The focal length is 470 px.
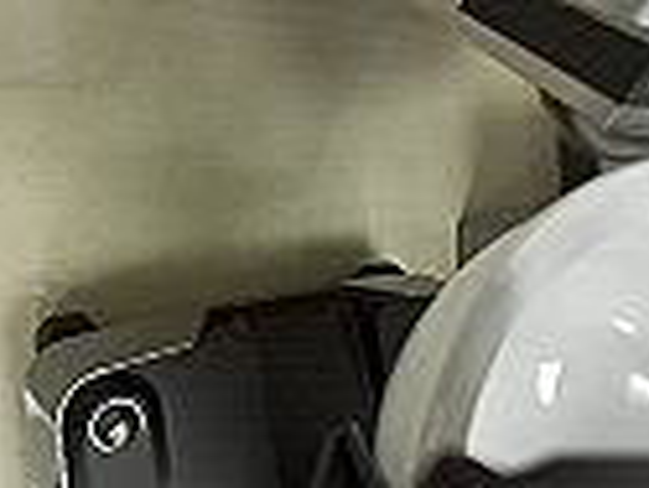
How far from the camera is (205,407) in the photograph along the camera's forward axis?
527mm

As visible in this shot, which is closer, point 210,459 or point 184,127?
point 210,459

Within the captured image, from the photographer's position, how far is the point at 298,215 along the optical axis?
92.6 centimetres

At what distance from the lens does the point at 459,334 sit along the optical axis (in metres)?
0.231

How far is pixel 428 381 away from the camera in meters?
0.238

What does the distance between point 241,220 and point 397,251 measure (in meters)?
0.390

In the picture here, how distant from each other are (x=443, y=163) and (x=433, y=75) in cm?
20.9

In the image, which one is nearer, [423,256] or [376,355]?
[376,355]

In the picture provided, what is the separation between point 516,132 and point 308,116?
0.667 metres

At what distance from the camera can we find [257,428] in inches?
21.91

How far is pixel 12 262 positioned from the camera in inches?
26.10

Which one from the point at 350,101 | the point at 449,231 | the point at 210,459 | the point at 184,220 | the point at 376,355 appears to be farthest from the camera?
the point at 449,231

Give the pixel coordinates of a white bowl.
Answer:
(589, 350)

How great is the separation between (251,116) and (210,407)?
0.540 m

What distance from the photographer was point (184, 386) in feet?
1.698

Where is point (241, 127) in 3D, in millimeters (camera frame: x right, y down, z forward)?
(-153, -214, 855)

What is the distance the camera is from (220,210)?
835 mm

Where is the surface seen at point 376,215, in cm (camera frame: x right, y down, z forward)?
(11.2, -6.3, 104.0)
